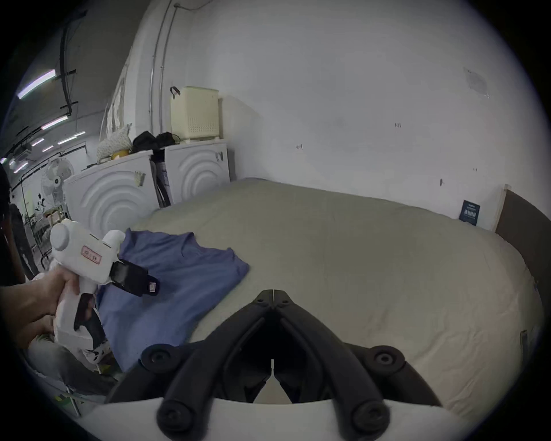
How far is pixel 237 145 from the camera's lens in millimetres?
1309

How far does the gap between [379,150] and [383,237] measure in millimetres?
628

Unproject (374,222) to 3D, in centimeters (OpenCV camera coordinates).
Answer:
(38.4, 0.7, 56.1)

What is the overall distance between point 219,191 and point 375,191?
97.0 centimetres

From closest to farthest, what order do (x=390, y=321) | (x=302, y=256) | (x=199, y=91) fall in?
(x=390, y=321), (x=302, y=256), (x=199, y=91)

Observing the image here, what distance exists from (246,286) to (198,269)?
13.8cm

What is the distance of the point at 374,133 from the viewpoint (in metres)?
0.763

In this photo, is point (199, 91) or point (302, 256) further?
point (199, 91)

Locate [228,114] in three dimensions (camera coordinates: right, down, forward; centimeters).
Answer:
(-42.4, -95.1, 122.4)

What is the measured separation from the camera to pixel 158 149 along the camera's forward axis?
78.0 centimetres

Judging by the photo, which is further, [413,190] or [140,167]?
[413,190]

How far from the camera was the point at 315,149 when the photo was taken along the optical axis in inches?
39.25

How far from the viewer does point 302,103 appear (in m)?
0.900

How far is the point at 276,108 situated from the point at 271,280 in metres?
1.156

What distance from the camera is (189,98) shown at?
2.954 ft

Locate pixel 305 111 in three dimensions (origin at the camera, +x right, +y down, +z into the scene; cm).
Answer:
(20.0, -72.8, 91.6)

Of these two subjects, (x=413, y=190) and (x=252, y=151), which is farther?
(x=252, y=151)

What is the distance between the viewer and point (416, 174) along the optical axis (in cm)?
70.8

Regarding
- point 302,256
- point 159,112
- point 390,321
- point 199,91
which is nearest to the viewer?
point 390,321

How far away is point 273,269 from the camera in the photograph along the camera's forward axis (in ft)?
1.195

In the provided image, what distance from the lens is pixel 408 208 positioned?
704 mm

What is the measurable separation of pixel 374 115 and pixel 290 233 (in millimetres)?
876

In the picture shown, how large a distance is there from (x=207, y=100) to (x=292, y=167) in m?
0.931
